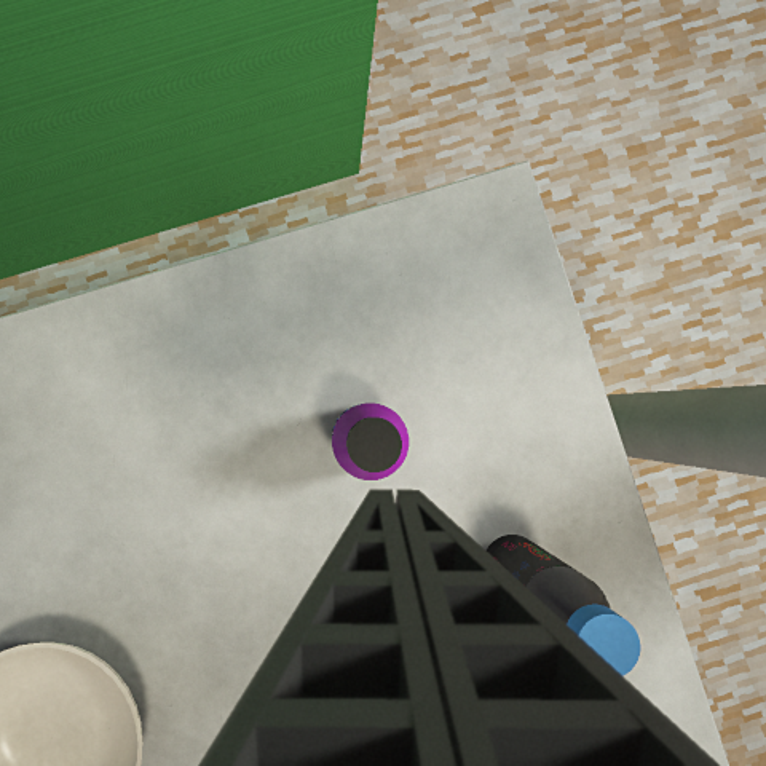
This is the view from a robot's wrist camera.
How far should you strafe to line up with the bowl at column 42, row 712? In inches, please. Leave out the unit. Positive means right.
-8.6

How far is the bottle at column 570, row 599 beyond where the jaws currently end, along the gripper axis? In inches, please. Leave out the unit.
5.6

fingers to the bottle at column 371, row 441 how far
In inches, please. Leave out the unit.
7.6

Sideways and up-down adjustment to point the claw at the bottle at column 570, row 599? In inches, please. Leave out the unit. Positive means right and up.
[4.4, -5.5]

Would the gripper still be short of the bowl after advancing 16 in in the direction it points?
nope

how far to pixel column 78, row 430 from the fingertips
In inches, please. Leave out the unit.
14.0

